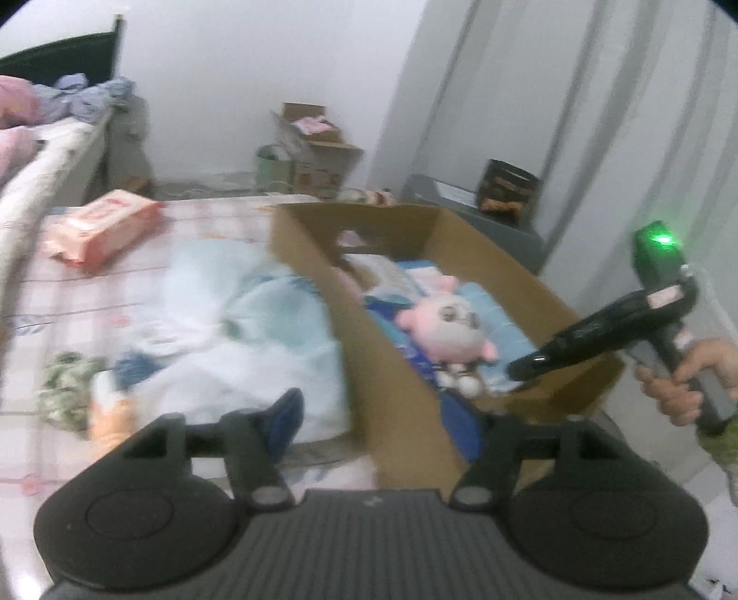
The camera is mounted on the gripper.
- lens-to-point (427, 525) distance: 51 millimeters
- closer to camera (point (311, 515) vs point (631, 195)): point (311, 515)
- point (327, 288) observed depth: 298 millimeters
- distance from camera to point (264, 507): 57 millimeters
